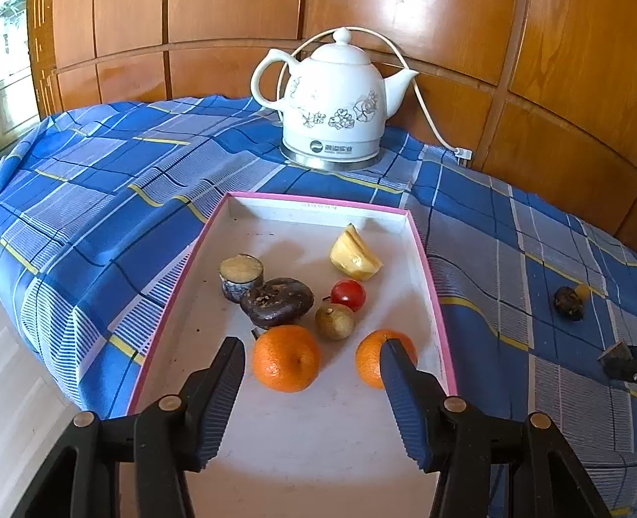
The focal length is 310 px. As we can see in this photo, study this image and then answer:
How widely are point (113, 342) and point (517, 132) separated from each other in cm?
65.4

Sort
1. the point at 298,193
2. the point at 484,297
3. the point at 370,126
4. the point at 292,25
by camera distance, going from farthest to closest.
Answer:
the point at 292,25
the point at 370,126
the point at 298,193
the point at 484,297

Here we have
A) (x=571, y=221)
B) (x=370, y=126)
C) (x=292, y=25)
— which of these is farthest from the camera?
(x=292, y=25)

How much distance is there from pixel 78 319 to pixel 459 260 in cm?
35.5

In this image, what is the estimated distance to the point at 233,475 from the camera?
0.139 metres

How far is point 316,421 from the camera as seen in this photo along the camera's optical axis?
0.171m

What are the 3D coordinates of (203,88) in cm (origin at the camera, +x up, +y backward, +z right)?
(42.3, -63.3, -28.0)

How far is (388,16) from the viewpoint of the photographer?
403 mm

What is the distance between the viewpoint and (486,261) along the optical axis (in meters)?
0.308

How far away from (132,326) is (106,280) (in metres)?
0.046

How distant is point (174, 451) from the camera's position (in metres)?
0.056

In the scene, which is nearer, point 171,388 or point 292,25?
point 171,388

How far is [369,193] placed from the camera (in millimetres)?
375

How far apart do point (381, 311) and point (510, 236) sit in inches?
9.76

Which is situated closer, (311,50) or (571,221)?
(571,221)

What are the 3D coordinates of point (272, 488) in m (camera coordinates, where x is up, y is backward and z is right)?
(-0.130, -0.136, -0.025)

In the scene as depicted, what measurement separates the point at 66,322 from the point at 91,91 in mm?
1040

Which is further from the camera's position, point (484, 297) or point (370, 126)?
point (370, 126)

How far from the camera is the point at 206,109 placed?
23.61 inches

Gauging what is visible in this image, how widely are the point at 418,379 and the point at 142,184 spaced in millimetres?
369

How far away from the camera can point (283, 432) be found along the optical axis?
6.43 inches

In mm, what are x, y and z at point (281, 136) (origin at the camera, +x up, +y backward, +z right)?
(204, -478, -60)

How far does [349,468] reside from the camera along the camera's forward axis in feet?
0.490
